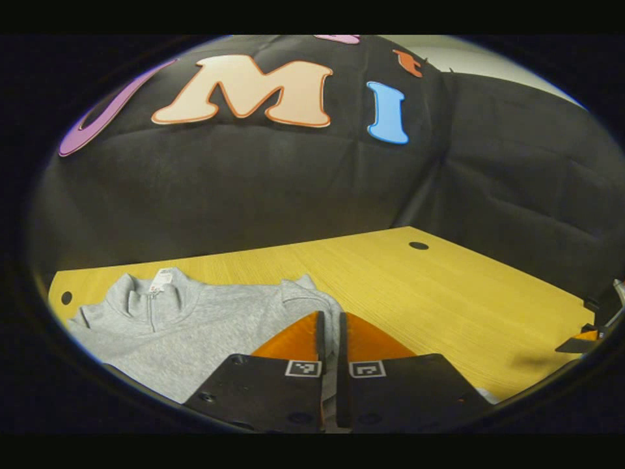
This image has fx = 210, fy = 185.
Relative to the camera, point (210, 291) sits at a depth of 26.5 centimetres.
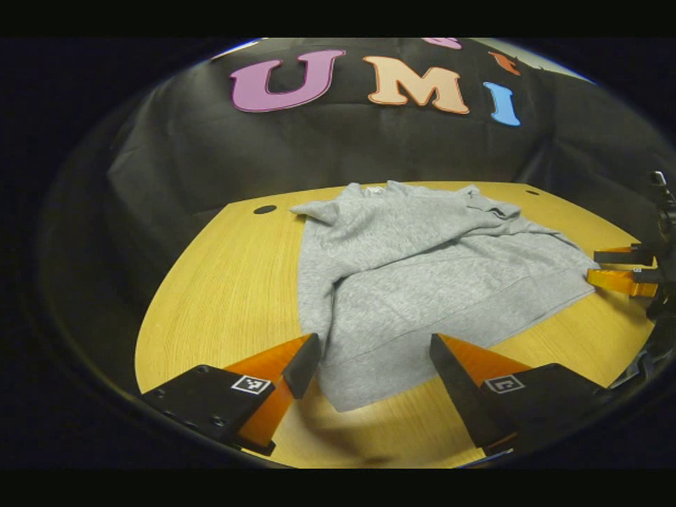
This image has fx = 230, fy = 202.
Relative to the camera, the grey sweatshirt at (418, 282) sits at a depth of 20.4 centimetres.
